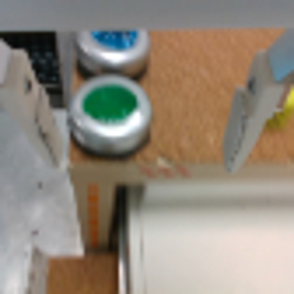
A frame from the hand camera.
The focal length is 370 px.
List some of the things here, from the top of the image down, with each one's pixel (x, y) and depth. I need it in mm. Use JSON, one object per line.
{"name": "black keyboard", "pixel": [40, 47], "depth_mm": 1951}
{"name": "silver tin with blue top", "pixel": [127, 54], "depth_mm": 326}
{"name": "silver tin with green top", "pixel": [110, 113], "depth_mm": 289}

